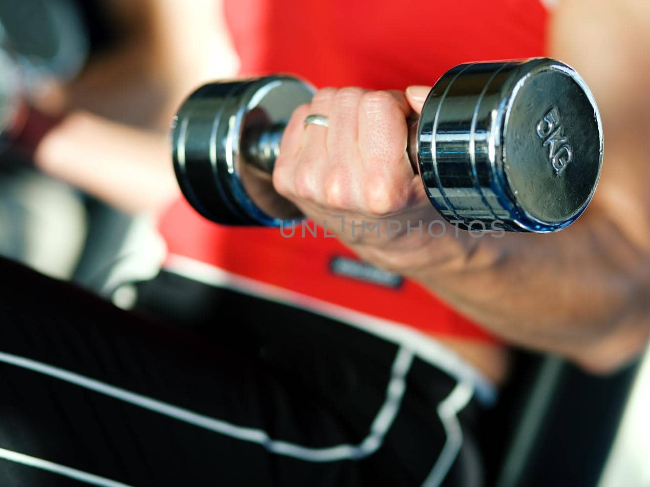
### Length of the dumbbell at column 459, row 146 (longest side)?
roughly 210 mm

### What depth does the camera see the dumbbell at column 459, row 146 at?
roughly 505 mm

